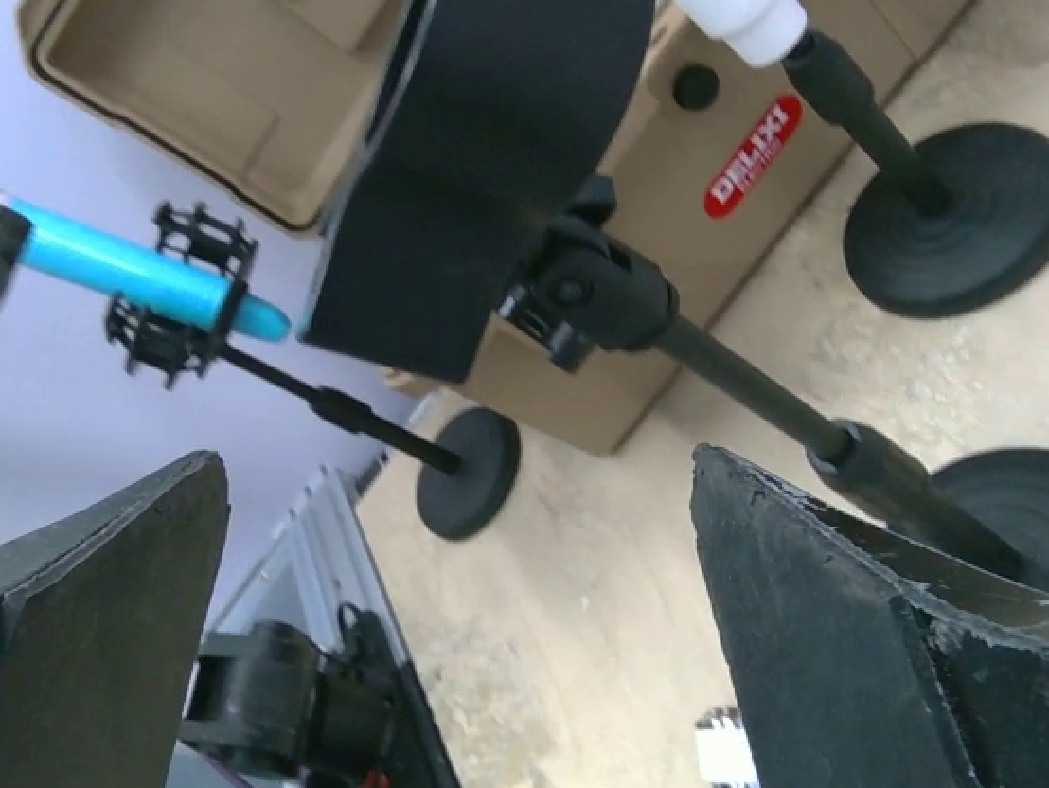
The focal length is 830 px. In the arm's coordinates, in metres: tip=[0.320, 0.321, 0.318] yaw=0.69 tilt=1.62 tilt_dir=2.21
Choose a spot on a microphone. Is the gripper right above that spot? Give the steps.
Microphone: at (82, 254)
Going straight down, the gripper lands: below the image
Gap right in the image: about -0.238 m
Gap up in the image: about 0.278 m
Image right, in the arm's axes = (cos(yaw), sin(yaw)) = (cos(0.69), sin(0.69)) = (0.771, 0.637)
Image up, in the arm's axes = (-sin(yaw), cos(yaw)) = (-0.637, 0.771)
Move = gap right * image right + gap up * image up = -0.238 * (0.771, 0.637) + 0.278 * (-0.637, 0.771) = (-0.361, 0.063) m
New position = tip + move = (0.320, 0.321) + (-0.361, 0.063) = (-0.041, 0.384) m
Distance to move = sqrt((-0.361)^2 + 0.063^2) = 0.366 m
Lined up (within 0.02 m)? 0.366 >= 0.02, so no
